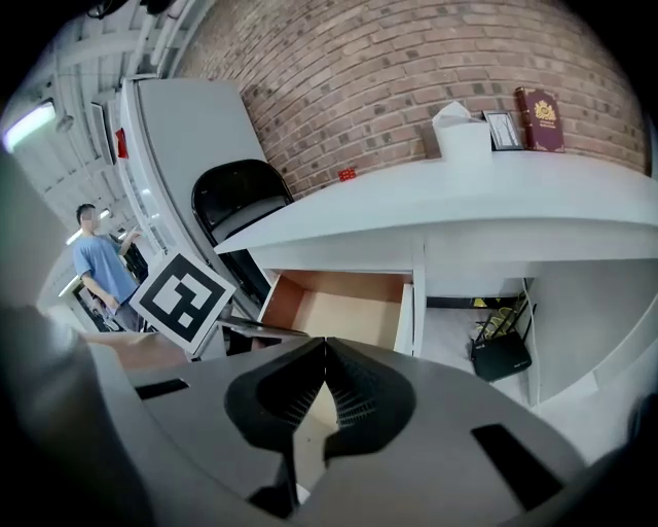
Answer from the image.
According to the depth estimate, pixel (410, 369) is 61 mm from the camera.
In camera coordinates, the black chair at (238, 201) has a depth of 463 mm.
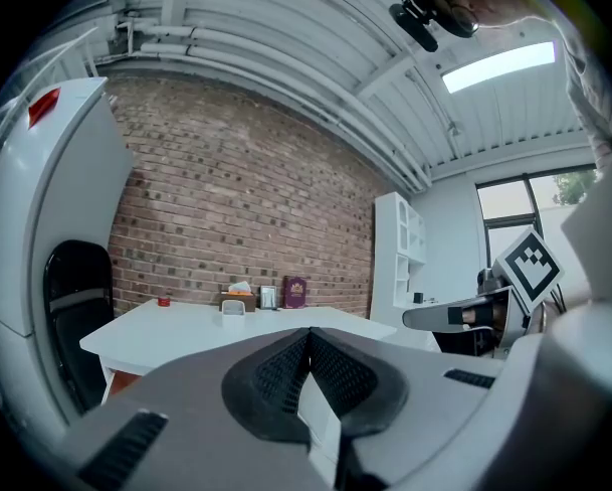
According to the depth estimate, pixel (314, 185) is 1287 mm from the camera.
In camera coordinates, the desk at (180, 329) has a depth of 422 mm.
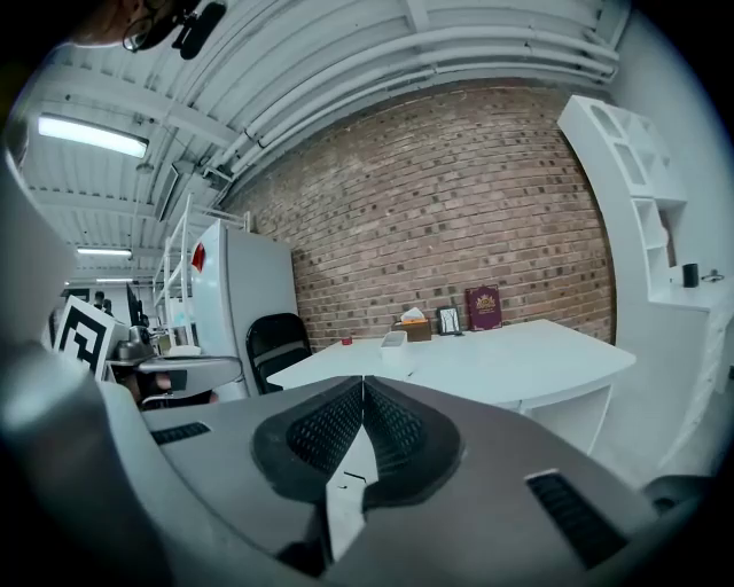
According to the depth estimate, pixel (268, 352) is 904 mm from the camera.
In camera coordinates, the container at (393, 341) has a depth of 769 mm.
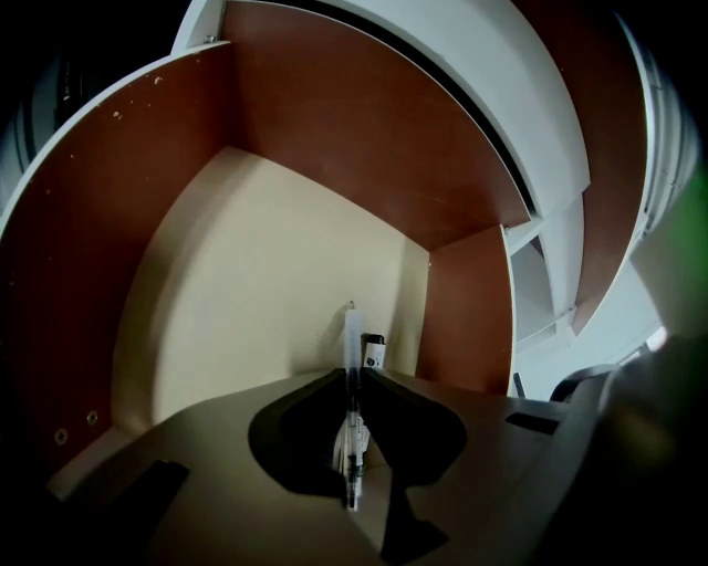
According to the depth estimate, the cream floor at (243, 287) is 98 mm from the camera.
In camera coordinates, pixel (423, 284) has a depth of 176 mm.
